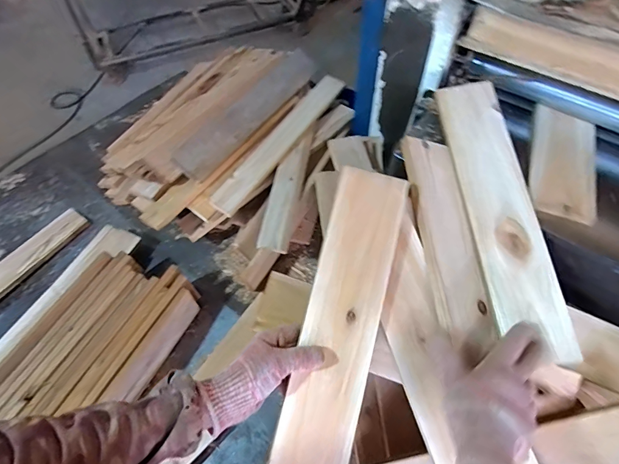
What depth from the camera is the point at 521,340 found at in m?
0.430

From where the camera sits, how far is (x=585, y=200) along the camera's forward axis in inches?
20.78

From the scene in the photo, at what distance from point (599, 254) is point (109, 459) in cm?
63.0

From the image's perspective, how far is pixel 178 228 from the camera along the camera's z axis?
839mm

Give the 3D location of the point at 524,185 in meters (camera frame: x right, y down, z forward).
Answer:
(0.313, -0.068, 0.531)

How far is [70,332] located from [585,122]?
94.9 cm

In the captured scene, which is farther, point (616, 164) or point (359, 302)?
point (616, 164)

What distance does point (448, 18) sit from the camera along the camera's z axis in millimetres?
570

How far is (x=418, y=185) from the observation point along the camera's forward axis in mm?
515

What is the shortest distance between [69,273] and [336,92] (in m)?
0.713

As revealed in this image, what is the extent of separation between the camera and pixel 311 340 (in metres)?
0.441

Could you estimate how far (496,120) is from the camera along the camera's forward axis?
0.565 metres

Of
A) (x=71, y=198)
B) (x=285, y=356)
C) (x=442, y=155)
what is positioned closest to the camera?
(x=285, y=356)

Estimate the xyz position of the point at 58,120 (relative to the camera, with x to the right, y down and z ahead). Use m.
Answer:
(-1.449, -0.646, 2.110)

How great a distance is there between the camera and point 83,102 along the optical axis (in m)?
2.108

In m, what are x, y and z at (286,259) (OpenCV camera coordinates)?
(-0.051, 0.061, 0.797)

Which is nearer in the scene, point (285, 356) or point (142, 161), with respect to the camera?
point (285, 356)

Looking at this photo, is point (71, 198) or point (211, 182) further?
point (71, 198)

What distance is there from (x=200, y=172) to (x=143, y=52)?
180.2 cm

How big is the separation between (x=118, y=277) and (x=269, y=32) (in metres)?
2.060

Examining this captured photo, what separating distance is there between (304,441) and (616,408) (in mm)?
388

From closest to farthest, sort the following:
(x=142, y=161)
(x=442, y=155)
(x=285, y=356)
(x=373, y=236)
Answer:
1. (x=285, y=356)
2. (x=373, y=236)
3. (x=442, y=155)
4. (x=142, y=161)

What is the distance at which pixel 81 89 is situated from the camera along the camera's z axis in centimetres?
206.0
